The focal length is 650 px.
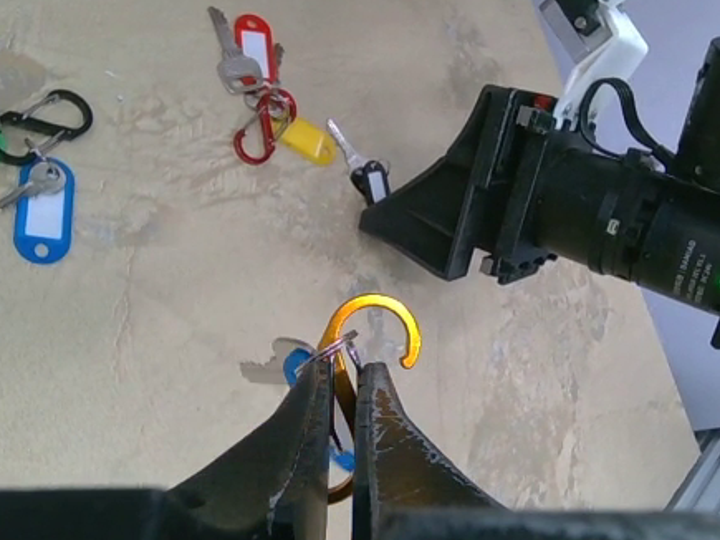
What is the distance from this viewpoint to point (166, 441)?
11.65 inches

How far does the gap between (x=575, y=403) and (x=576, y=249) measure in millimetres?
241

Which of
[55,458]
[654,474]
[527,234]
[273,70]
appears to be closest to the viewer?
[55,458]

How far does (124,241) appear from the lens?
1.004 feet

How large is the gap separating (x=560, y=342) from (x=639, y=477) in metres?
0.149

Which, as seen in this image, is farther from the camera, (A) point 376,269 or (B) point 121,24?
(A) point 376,269

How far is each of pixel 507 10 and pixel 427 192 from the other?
0.327 meters

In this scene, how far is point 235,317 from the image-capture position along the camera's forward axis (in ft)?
1.095

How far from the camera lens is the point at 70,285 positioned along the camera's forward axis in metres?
0.285

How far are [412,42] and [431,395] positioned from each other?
0.263 meters

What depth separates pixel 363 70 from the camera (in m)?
0.442

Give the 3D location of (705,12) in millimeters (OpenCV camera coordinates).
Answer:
(306, -227, 552)

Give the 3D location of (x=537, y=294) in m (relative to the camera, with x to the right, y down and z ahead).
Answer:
(0.142, 0.019, 0.512)

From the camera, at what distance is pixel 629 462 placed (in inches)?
21.37

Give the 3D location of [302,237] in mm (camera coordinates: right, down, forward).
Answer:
(-33, -19, 374)

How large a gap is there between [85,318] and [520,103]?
0.731ft

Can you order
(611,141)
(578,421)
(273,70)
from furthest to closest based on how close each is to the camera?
1. (611,141)
2. (578,421)
3. (273,70)

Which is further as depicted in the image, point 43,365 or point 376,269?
point 376,269

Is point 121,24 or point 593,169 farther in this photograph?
point 121,24

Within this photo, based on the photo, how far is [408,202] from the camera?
0.359 meters

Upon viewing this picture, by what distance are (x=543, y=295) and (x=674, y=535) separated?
50.6cm

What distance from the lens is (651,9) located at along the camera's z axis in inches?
22.96

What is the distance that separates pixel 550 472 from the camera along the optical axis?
1.537ft
